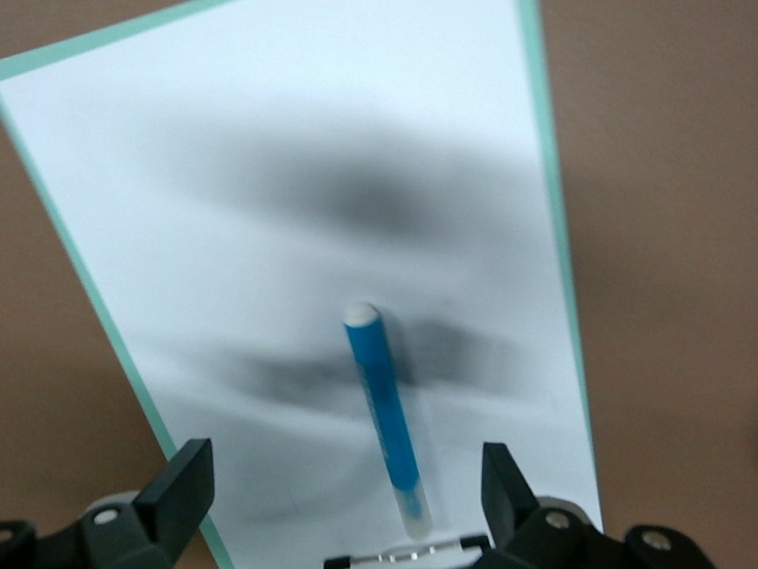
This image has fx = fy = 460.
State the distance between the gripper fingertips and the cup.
not found
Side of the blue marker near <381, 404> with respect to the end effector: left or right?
right
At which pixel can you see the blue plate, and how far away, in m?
not in frame
